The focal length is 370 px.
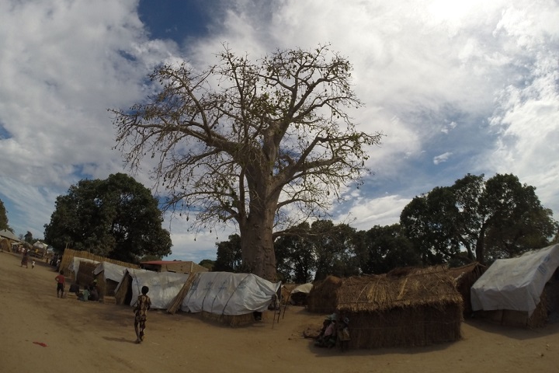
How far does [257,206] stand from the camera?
43.9 ft

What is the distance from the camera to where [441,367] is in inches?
278

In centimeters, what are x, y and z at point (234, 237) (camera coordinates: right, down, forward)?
(-453, 508, 3709)

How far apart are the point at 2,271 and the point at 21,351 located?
15.5 m

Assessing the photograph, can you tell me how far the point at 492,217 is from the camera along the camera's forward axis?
26062 millimetres

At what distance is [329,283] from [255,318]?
3.74m

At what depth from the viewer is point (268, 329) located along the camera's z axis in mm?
11461

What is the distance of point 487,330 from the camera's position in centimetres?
927

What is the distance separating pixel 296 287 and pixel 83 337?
12422mm

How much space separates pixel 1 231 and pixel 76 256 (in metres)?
31.7

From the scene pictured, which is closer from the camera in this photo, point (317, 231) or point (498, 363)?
point (498, 363)

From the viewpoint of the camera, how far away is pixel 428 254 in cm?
2850

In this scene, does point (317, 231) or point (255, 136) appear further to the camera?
point (317, 231)

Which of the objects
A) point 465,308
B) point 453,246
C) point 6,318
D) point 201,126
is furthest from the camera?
point 453,246

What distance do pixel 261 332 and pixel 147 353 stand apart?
403cm

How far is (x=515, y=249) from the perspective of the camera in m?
25.3

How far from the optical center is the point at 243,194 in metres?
13.0

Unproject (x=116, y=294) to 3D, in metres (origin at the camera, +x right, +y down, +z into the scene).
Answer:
(-7.10, 4.73, 16.22)

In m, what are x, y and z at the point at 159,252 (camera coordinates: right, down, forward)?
(-11.64, 6.44, 36.06)

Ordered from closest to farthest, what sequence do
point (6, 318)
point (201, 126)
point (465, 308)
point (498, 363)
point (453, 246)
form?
1. point (498, 363)
2. point (6, 318)
3. point (465, 308)
4. point (201, 126)
5. point (453, 246)

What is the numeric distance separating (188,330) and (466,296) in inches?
327

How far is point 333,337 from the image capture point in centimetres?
938

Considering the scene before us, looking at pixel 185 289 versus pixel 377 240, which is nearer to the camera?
pixel 185 289
